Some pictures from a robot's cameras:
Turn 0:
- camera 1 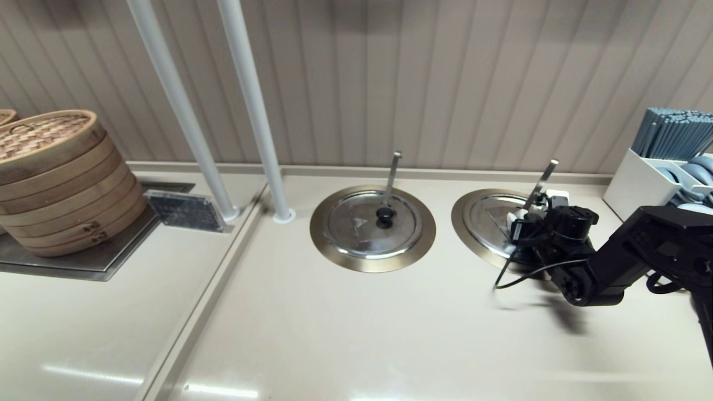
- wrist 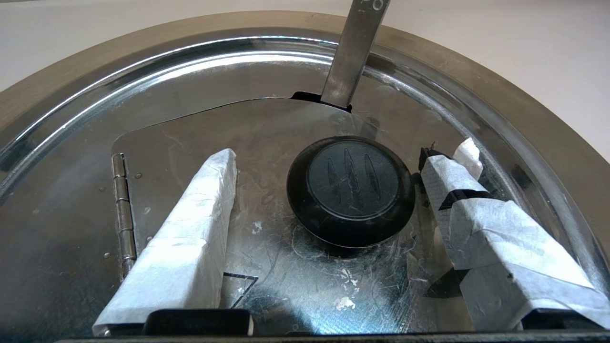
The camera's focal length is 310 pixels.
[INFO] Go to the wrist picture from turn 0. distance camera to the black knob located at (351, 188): 96mm.
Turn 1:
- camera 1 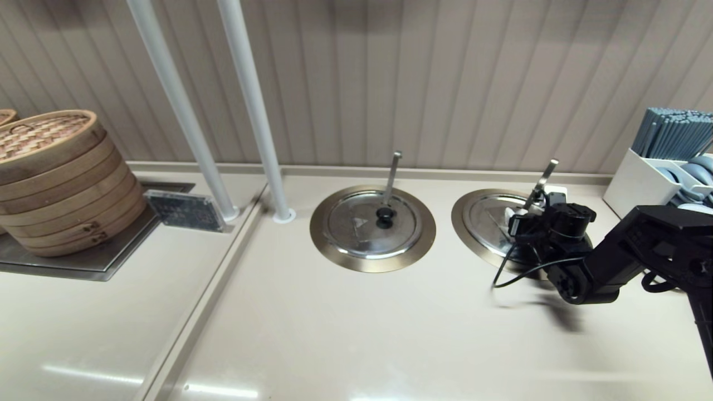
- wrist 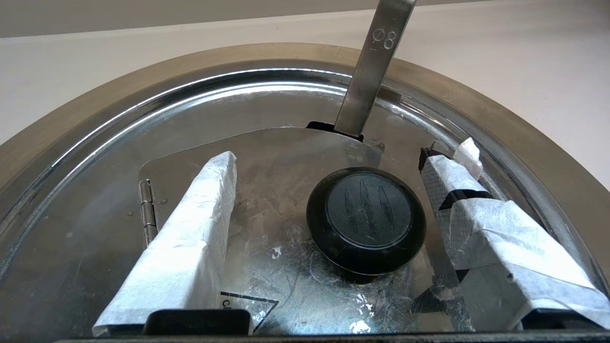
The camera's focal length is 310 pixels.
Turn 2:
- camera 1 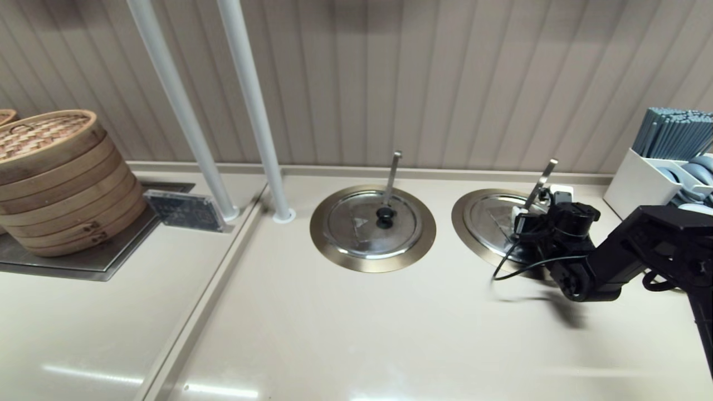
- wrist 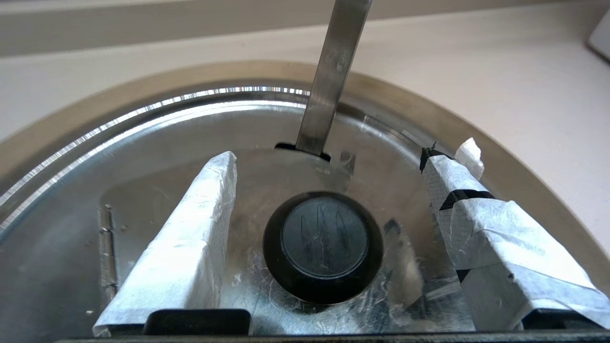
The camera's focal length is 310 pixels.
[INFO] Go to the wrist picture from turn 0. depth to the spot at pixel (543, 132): 138mm.
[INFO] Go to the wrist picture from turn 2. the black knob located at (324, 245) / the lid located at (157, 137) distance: 116mm.
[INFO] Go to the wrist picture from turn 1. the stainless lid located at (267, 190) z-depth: 142mm.
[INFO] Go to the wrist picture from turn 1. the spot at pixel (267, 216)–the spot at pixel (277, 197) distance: 10mm.
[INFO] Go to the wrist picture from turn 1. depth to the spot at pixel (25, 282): 120mm.
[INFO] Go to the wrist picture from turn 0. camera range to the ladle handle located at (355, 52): 140mm.
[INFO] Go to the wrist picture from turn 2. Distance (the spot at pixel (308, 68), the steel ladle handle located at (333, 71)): 63mm.
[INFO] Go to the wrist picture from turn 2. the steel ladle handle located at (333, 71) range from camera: 142mm.
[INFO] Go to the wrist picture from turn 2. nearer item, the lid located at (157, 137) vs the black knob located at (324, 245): The black knob.
